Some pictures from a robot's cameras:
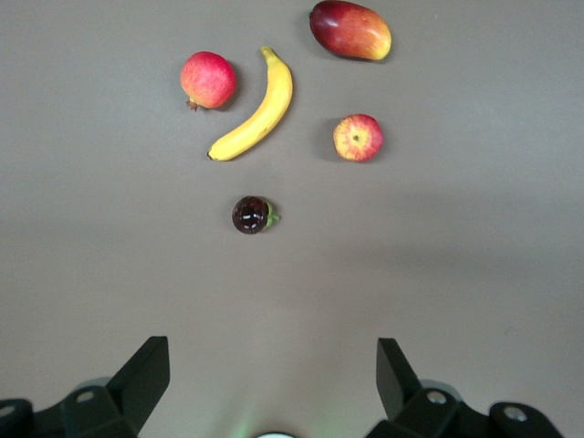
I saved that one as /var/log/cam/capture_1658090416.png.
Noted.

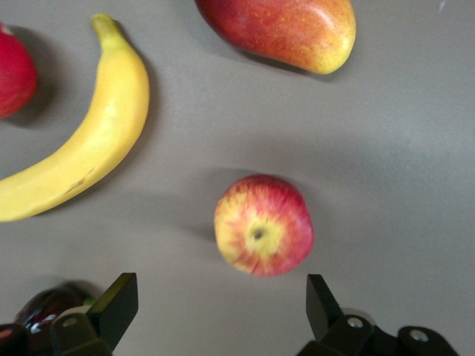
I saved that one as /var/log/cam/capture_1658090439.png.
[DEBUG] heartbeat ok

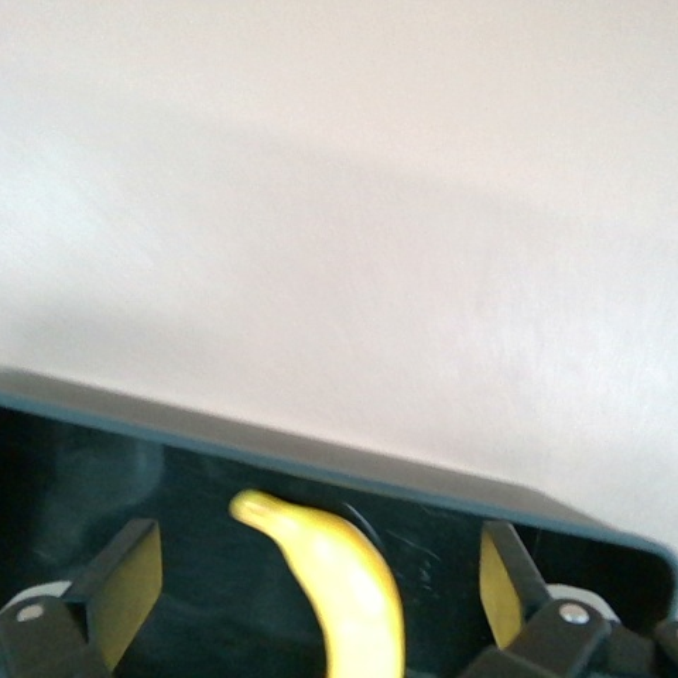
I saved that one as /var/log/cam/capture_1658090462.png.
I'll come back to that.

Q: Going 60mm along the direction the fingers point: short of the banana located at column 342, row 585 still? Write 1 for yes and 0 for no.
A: 1
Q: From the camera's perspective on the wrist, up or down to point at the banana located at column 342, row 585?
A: down
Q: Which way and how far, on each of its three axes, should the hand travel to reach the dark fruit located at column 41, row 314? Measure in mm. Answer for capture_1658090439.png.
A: 151mm to the left, 52mm down, 62mm forward
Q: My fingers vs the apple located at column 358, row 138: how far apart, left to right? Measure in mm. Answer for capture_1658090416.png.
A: 100mm to the right
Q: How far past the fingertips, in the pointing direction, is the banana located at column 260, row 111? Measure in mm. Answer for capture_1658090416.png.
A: approx. 389mm
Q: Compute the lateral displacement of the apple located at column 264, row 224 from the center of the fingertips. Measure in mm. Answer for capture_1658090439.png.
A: 27mm to the right
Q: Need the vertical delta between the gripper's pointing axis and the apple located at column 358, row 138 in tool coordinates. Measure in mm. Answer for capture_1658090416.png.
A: 152mm up
